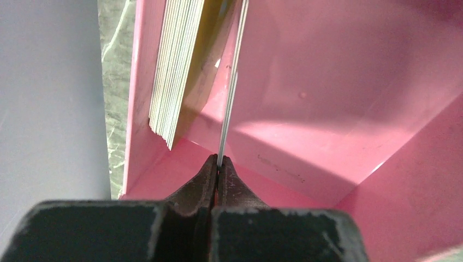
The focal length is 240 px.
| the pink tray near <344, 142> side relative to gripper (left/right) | right |
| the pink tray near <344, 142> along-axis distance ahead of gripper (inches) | 0.6 |
